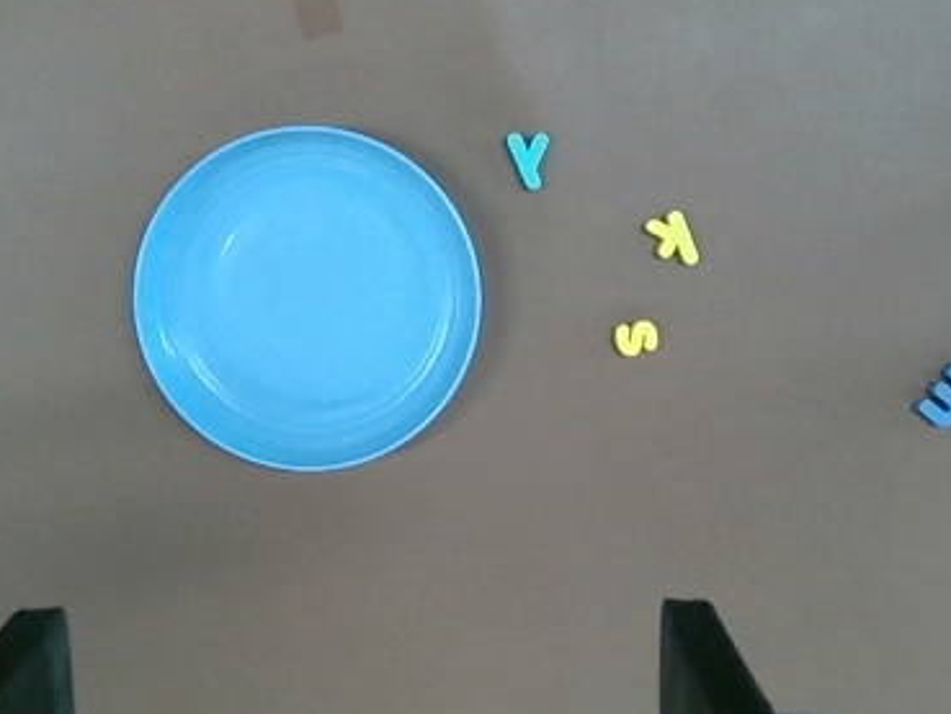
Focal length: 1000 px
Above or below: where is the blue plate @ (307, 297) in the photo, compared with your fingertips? above
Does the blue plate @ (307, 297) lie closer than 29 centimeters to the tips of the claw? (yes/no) no
